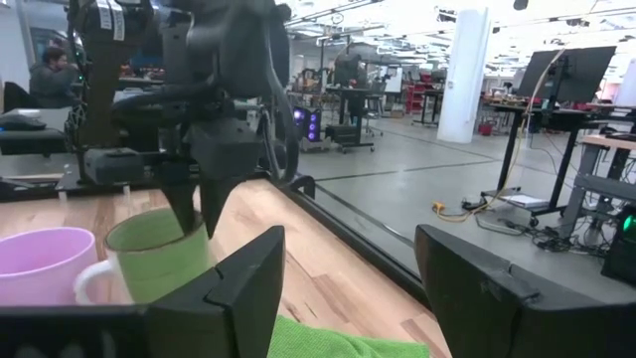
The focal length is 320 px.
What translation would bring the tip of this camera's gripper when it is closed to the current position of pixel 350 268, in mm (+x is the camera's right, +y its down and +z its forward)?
(34, 105, 348)

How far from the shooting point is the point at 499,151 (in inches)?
211.83

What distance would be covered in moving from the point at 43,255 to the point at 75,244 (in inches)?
1.00

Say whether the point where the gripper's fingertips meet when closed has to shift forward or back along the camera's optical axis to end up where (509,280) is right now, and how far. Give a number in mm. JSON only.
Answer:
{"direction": "back", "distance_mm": 44}

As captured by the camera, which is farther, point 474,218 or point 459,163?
point 459,163

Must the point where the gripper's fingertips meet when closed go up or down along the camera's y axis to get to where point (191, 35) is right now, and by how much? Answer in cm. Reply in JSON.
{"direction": "up", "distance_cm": 13.0}

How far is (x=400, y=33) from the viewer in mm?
5625

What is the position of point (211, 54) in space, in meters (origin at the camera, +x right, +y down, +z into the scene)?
(-0.078, -0.092, 0.233)

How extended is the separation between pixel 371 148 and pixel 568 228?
314.5 centimetres

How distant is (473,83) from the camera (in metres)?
5.070

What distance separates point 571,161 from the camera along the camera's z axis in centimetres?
299.6

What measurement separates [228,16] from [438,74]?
20.516 ft

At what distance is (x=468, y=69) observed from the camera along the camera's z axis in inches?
198.23

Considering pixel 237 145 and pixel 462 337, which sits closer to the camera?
pixel 462 337

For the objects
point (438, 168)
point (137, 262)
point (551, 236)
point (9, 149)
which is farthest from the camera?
point (438, 168)

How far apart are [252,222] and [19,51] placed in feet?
18.948

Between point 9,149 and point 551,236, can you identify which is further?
point 551,236

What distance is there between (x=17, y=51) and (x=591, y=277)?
6.736 meters

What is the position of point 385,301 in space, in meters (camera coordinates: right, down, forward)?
(0.081, 0.147, 0.390)

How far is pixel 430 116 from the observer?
20.039 ft

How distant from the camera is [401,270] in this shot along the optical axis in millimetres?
433

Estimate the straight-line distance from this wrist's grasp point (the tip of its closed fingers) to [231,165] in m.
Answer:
0.179

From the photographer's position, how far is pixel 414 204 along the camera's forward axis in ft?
10.267

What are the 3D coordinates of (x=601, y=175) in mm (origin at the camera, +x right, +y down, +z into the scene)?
(2092, -39, 2355)

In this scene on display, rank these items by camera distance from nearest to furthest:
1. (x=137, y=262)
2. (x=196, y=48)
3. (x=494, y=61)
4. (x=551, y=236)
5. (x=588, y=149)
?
1. (x=196, y=48)
2. (x=137, y=262)
3. (x=588, y=149)
4. (x=551, y=236)
5. (x=494, y=61)

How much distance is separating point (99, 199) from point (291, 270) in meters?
0.447

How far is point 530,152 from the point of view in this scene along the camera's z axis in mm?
5229
